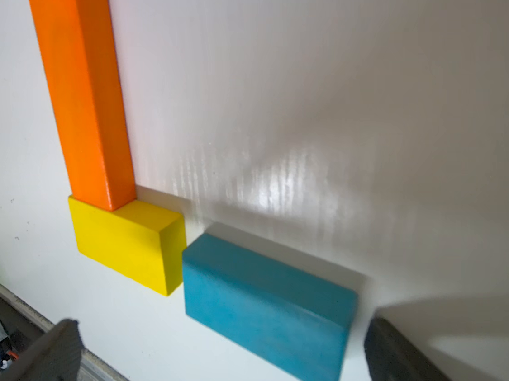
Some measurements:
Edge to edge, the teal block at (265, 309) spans 3.0 cm.
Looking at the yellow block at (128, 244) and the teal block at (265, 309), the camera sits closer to the teal block.
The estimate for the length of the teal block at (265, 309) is 5.5 cm.
